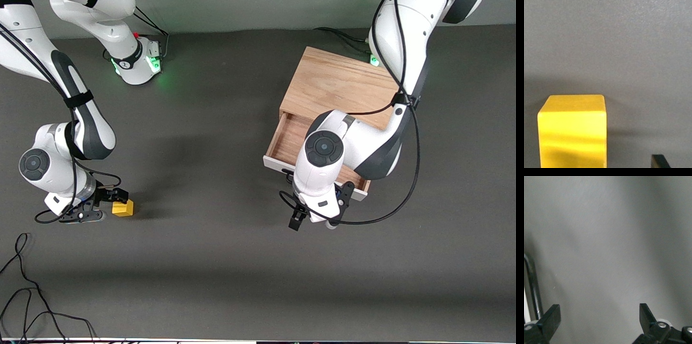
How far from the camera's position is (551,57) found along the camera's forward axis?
0.697 feet

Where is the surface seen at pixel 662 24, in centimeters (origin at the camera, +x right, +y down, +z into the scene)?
(4.8, -5.3, 21.5)

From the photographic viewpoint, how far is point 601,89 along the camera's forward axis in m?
0.222

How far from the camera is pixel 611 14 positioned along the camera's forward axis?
8.26 inches

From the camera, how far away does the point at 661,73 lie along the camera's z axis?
0.733 feet

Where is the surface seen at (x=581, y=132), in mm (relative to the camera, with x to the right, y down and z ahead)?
(-19, 34, 174)

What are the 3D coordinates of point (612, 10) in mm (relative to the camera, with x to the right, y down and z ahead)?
(4, -64, 209)

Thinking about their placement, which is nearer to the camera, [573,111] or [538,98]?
[573,111]

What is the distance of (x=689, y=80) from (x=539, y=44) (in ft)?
0.457

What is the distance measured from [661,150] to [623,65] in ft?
0.296

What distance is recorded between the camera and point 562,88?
219 mm

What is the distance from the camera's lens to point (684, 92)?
228 mm

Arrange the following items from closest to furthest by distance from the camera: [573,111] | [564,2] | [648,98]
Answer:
1. [573,111]
2. [564,2]
3. [648,98]

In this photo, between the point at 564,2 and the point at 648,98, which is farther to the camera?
the point at 648,98

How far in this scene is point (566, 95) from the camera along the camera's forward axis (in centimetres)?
21.8

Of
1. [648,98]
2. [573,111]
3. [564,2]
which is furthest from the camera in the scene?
[648,98]

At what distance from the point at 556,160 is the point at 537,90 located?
0.229 ft

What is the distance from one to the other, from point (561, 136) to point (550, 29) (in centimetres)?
9.4

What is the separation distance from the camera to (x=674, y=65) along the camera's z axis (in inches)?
8.78

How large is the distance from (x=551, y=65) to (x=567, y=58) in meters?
0.015

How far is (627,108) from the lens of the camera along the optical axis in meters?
0.227

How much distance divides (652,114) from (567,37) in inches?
4.15
